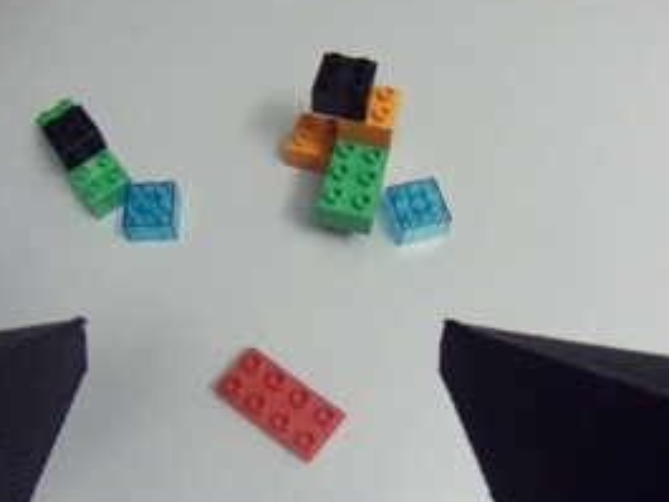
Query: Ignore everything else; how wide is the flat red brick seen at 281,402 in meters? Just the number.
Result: 0.032
